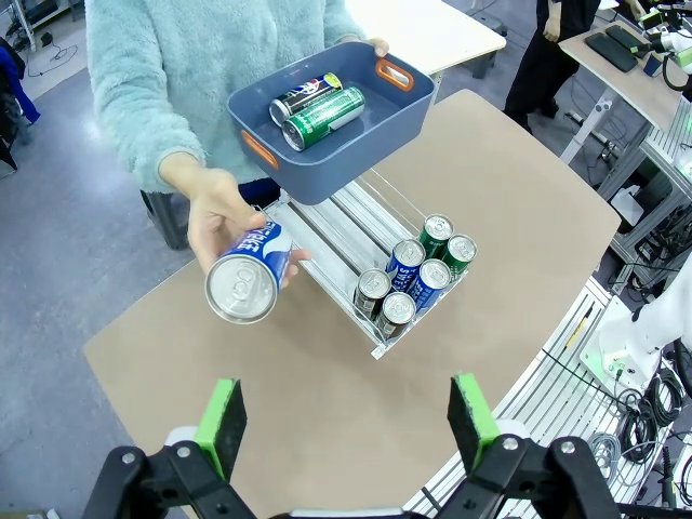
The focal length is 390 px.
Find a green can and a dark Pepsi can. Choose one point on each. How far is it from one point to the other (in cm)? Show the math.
Green can: at (438, 229), depth ≈ 63.6 cm
Dark Pepsi can: at (434, 278), depth ≈ 59.4 cm
Difference in the image plane ≈ 8.1 cm
Depth difference = 63.6 - 59.4 = 4.2 cm
Distance = √(difference in the image plane² + depth difference²) = √(8.1² + 4.2²) = 9.1 cm
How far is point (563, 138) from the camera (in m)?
2.34
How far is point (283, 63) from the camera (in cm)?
62.2
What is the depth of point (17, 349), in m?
1.36
